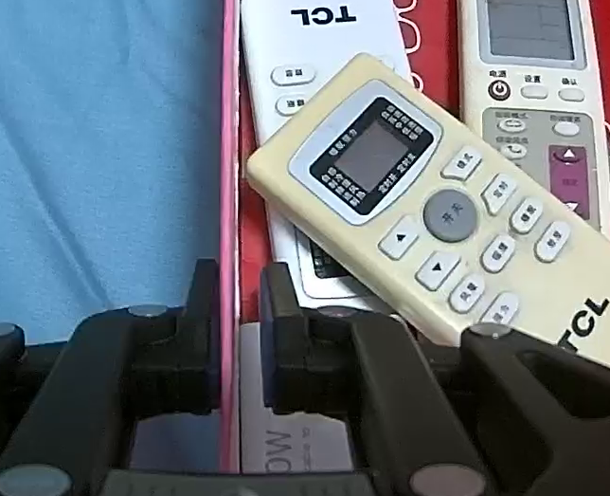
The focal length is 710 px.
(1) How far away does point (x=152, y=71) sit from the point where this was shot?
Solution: 10.5 inches
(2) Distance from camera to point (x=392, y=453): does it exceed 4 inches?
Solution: No
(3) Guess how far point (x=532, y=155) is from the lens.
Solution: 9.1 inches
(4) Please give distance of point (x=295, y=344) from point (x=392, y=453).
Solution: 1.3 inches
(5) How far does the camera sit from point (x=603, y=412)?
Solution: 3.2 inches
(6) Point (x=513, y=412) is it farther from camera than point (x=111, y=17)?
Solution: No
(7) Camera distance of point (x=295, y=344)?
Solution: 4.1 inches
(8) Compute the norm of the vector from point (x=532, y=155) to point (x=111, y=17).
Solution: 6.8 inches
